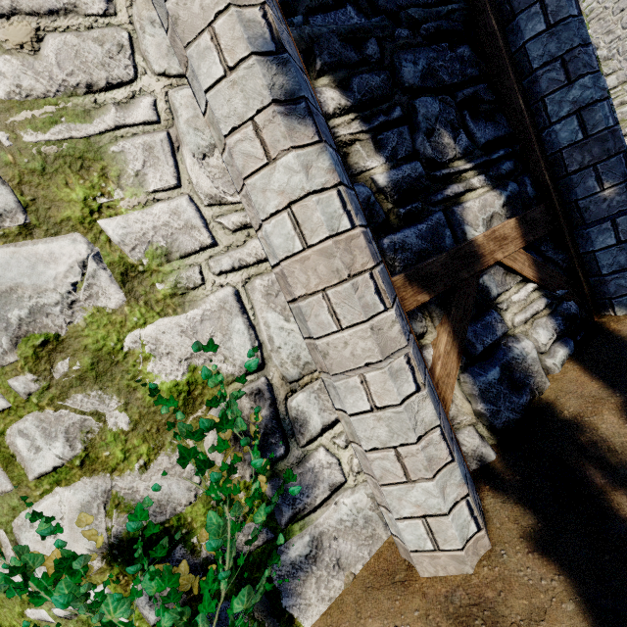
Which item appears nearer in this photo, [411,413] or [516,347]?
[411,413]

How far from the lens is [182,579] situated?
5.21 ft

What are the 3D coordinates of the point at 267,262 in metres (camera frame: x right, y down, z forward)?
(-0.31, -0.35, 2.15)

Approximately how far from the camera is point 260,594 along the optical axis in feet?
5.52

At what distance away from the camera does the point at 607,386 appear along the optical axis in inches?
97.2

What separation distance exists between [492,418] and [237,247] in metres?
2.37

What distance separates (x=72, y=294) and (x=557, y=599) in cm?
300

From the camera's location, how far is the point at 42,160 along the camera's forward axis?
1.71 meters

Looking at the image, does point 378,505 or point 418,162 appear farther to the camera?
point 418,162

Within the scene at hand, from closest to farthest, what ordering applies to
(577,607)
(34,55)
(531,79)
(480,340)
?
(577,607), (34,55), (480,340), (531,79)

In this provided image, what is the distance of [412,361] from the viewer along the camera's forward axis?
5.95ft

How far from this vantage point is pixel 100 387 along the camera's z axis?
1.74 metres

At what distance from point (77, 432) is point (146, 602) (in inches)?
41.2

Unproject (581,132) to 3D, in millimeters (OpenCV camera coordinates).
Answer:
(2387, -1610, 2793)

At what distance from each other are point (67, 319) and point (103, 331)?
0.18 metres

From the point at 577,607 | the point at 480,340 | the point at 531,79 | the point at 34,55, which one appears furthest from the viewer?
the point at 531,79

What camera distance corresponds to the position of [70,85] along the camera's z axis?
5.84 feet

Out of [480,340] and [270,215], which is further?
[480,340]

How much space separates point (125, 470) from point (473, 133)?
12.4 feet

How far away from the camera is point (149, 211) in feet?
6.21

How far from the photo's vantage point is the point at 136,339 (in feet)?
5.98

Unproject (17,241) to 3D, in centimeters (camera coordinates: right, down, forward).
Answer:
(-156, -38, 165)

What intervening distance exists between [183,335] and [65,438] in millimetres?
789
